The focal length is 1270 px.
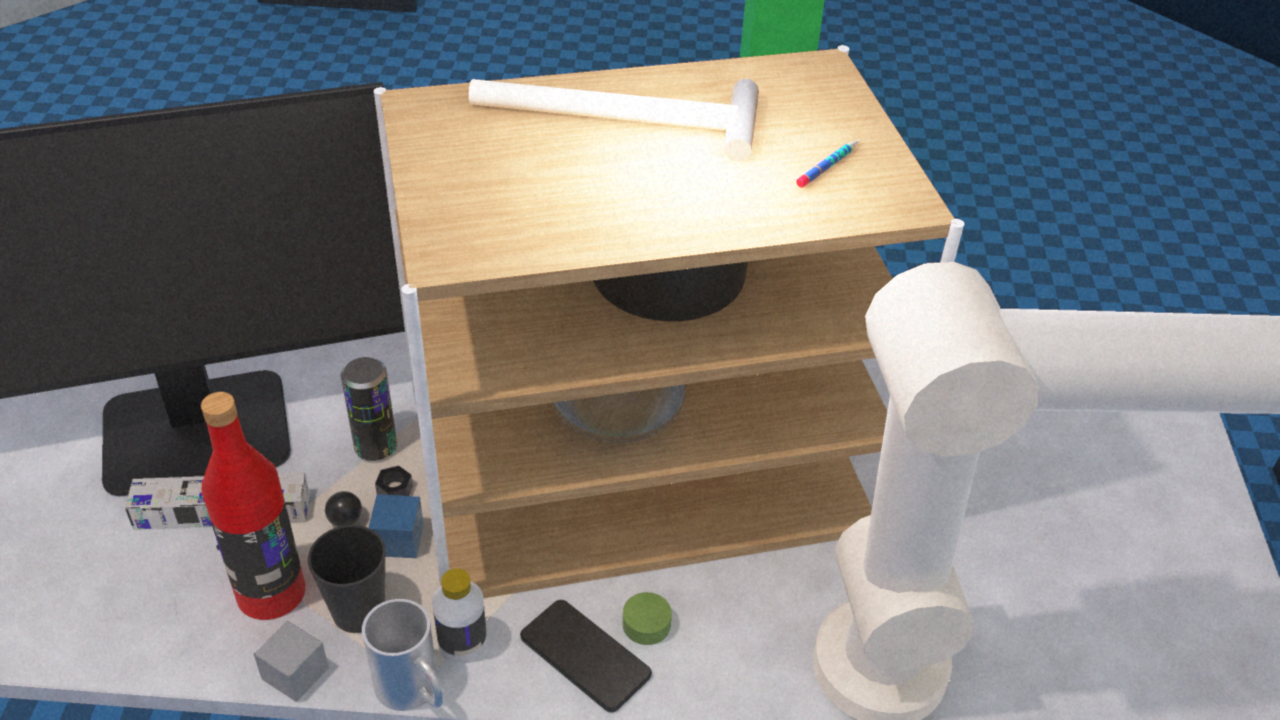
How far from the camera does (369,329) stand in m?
1.55

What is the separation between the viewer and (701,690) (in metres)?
1.35

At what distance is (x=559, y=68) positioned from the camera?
3.94m

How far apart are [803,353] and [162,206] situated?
693mm

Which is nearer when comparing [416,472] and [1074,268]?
[416,472]

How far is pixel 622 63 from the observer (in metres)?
3.98

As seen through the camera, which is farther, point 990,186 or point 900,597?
point 990,186

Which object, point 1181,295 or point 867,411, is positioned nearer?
point 867,411

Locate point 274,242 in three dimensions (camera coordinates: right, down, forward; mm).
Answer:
(-409, -131, 1424)

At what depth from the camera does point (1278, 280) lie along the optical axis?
10.841 ft

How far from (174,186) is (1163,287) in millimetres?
2661

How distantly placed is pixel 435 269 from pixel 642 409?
36.9 cm

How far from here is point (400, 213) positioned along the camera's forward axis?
1.17 meters

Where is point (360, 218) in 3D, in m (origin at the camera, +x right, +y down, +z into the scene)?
(-0.315, -0.159, 1.435)

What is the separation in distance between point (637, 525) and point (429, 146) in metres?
0.51

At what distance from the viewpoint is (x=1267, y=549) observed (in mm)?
1509

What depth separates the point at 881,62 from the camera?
4029mm
